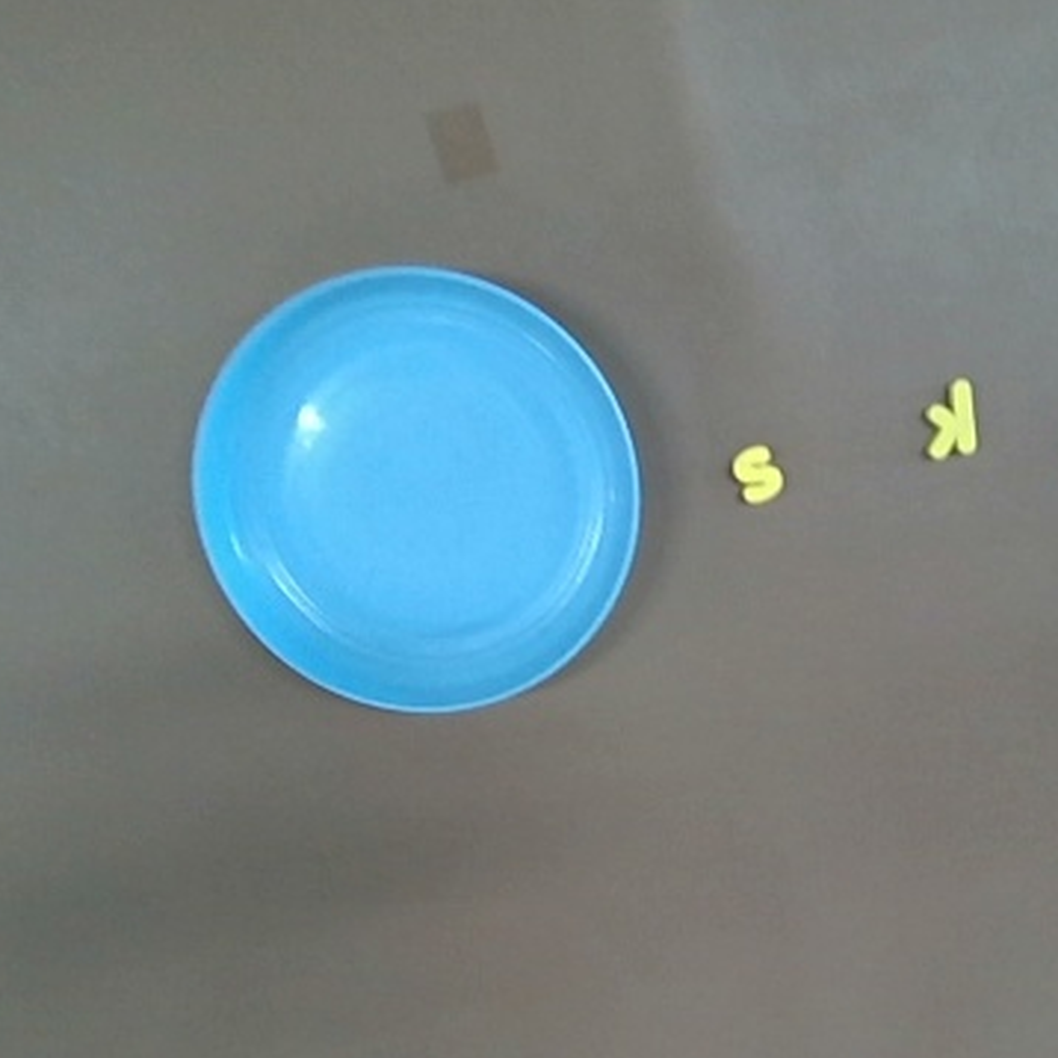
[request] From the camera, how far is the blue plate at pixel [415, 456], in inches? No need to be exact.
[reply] roughly 21 inches
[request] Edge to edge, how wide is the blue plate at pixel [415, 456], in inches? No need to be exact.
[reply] roughly 8 inches
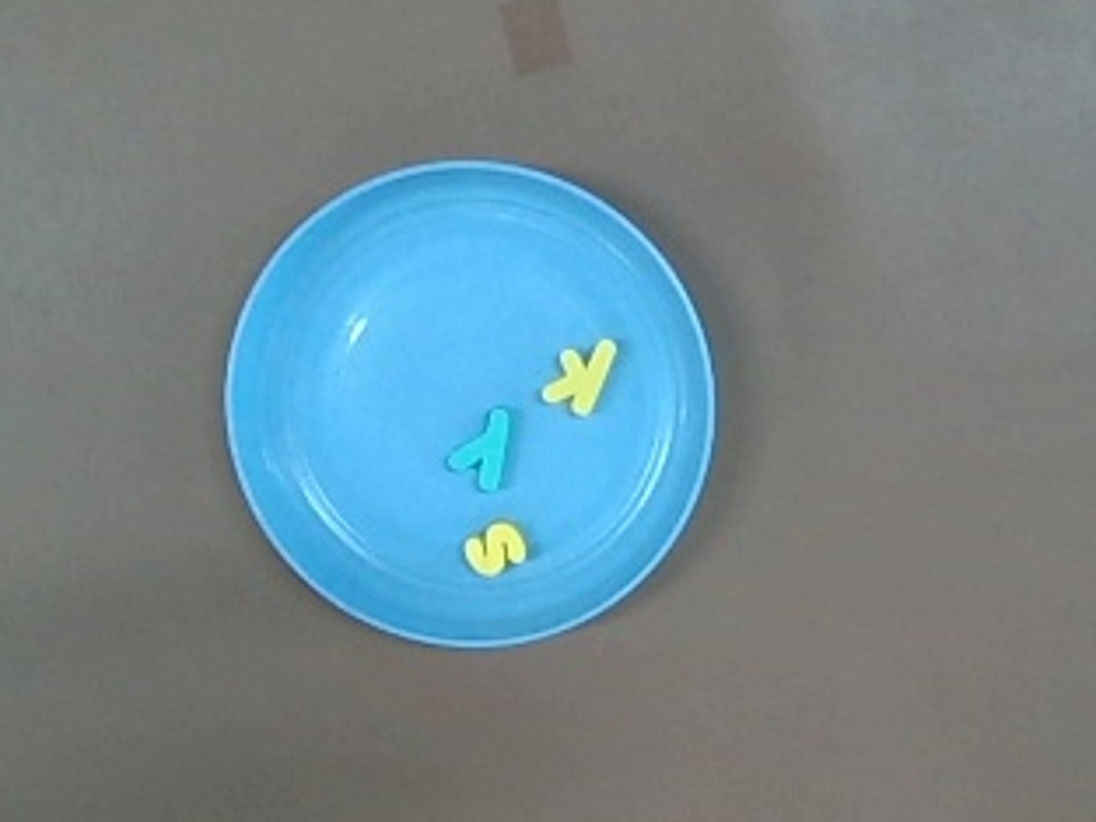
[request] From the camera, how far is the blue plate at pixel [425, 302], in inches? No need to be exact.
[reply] roughly 22 inches
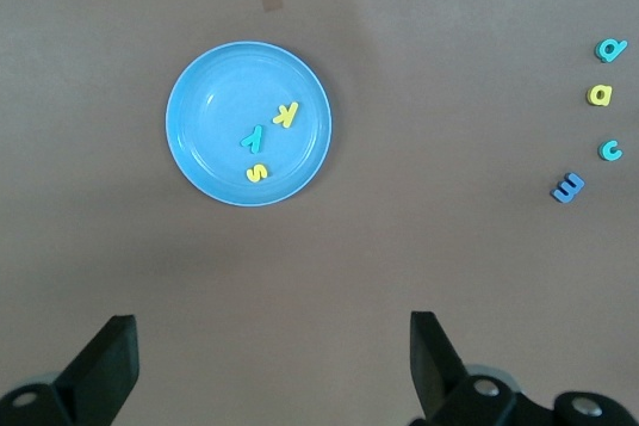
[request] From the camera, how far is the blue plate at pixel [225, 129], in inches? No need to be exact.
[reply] roughly 23 inches
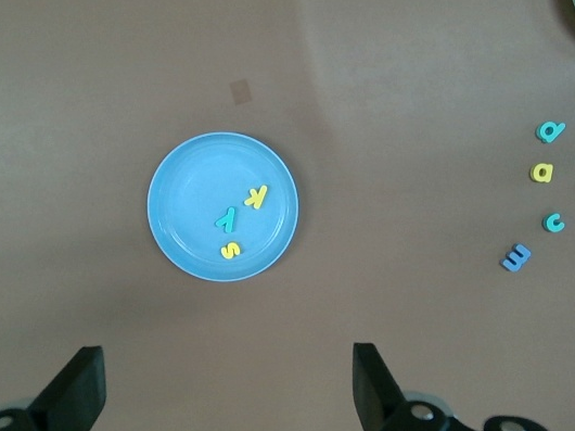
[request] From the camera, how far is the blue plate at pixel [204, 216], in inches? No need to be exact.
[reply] roughly 23 inches
